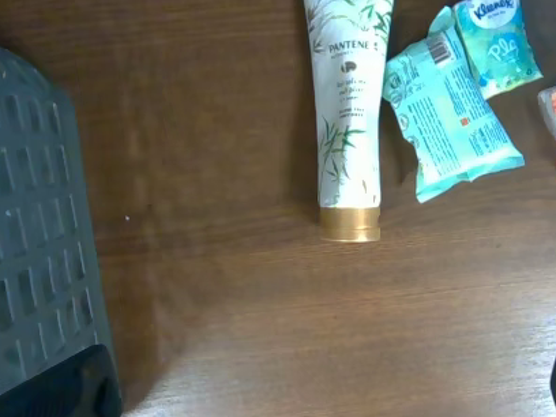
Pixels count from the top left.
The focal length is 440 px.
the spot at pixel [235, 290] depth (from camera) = 0.396 m
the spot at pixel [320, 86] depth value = 0.334 m
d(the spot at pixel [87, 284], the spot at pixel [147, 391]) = 0.120 m
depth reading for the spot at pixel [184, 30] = 0.369 m
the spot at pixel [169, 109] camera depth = 0.380 m
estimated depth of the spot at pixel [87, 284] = 0.377 m
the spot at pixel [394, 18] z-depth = 0.345 m
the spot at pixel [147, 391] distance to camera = 0.420 m
